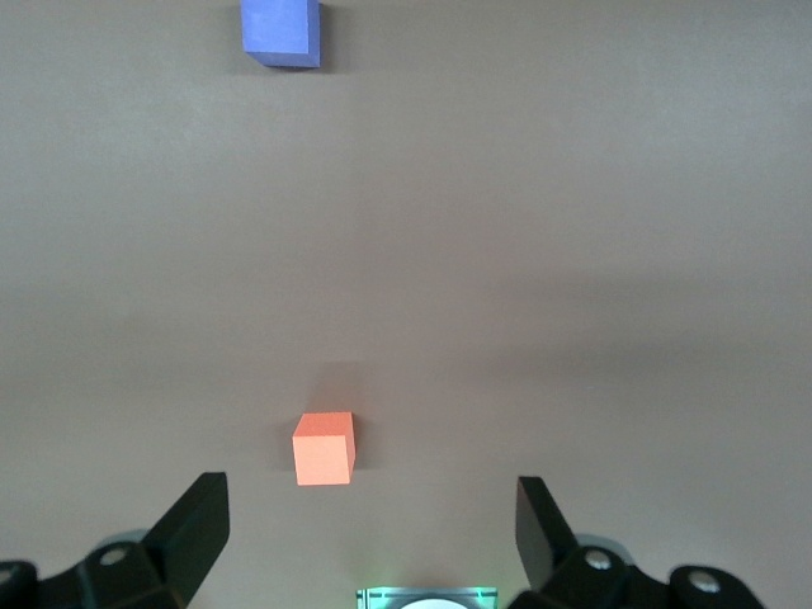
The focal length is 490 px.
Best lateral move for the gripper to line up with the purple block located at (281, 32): left.
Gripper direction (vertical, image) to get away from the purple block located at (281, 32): down.
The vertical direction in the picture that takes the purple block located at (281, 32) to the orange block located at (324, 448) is down.
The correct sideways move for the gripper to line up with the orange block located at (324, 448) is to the left.
